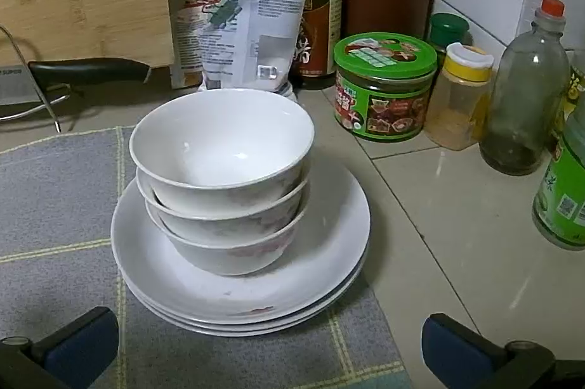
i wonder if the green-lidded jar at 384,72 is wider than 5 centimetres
Yep
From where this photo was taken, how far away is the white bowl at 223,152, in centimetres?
About 32.0 centimetres
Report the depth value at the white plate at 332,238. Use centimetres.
About 33.1 centimetres
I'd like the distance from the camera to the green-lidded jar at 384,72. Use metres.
About 0.400 metres
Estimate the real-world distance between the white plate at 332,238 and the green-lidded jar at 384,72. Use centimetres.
About 16.8 centimetres
